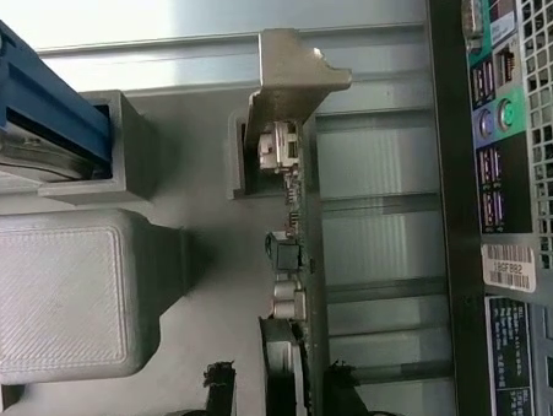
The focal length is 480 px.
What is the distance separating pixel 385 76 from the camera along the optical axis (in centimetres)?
23.1

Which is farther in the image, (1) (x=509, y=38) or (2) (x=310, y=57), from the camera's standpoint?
(1) (x=509, y=38)

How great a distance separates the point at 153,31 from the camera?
0.751 feet

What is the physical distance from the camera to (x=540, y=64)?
17.3 cm

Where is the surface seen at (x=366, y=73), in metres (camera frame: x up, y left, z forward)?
(0.062, -0.041, 0.231)

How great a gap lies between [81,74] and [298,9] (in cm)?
10.6

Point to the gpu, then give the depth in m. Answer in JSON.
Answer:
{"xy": [291, 297], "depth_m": 0.150}

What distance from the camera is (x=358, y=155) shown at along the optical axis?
22.9 cm

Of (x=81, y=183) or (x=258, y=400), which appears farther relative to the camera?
(x=258, y=400)

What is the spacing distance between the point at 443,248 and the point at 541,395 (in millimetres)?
76

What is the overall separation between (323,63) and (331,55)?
135 millimetres

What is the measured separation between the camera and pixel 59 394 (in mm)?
209

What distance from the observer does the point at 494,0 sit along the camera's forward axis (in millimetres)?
196

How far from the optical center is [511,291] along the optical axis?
195mm

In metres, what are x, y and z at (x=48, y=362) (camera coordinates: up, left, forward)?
(-0.025, 0.037, 0.075)

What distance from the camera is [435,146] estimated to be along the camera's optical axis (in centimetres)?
23.0

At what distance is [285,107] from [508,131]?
4.34 inches

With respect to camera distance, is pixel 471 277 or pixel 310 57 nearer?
pixel 310 57
